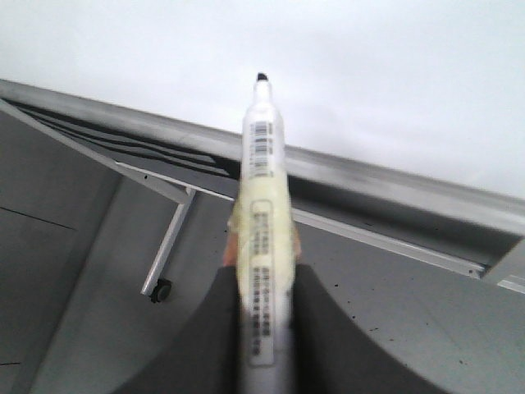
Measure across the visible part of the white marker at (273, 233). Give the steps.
Actual span ≈ 1.5 cm
Edges: (239, 234), (293, 233)
Apparent span = √((293 − 239)² + (234 − 233)²) = 54 px
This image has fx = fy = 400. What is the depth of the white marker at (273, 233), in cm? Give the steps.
Distance = focal length × actual span ÷ apparent span = 400 × 1.5 ÷ 54 = 11.1 cm
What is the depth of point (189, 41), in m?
0.23
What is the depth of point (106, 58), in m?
0.28
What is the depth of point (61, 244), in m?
1.22
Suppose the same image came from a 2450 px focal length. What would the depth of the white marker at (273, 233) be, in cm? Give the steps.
Distance = focal length × actual span ÷ apparent span = 2450 × 1.5 ÷ 54 = 68.1 cm
